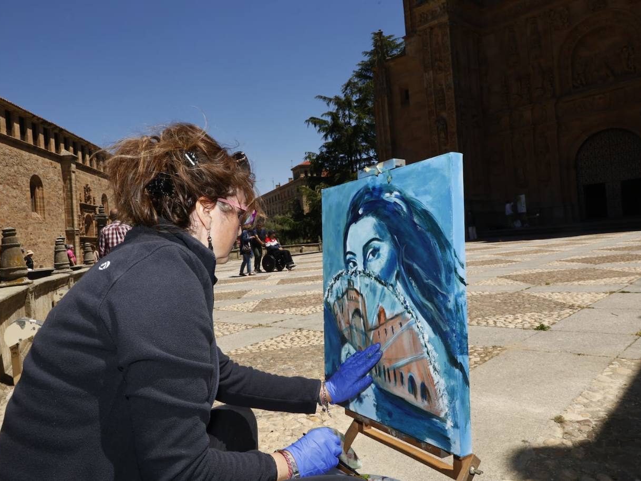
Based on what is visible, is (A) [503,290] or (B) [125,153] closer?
(B) [125,153]

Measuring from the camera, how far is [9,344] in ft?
13.5

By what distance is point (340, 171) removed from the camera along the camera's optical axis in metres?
34.1

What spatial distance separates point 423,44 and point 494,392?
26.9 meters

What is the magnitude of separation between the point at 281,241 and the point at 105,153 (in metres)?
32.7

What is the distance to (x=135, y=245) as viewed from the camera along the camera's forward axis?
124 cm

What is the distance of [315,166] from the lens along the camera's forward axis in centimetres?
3444

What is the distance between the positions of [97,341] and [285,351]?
3390 mm

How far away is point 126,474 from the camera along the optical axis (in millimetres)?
1182

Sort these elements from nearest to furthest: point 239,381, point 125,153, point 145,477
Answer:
point 145,477 → point 125,153 → point 239,381

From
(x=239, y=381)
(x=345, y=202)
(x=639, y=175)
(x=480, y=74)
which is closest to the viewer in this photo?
(x=239, y=381)

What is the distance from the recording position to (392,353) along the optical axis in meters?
1.91

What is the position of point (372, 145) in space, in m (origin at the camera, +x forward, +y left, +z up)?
(34.23, -3.92, 7.16)

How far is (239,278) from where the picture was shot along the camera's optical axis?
13.2 metres

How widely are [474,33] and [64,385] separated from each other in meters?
29.9

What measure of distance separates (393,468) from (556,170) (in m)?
26.4

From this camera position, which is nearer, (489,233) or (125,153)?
(125,153)

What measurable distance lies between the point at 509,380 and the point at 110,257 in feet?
9.23

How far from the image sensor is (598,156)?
951 inches

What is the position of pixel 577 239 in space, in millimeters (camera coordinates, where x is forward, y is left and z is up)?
(16913, -9609, 41)

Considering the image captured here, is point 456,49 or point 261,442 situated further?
point 456,49

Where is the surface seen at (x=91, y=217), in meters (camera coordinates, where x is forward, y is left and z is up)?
(37.58, 19.09, 1.88)

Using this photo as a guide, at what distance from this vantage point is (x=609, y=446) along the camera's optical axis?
214cm
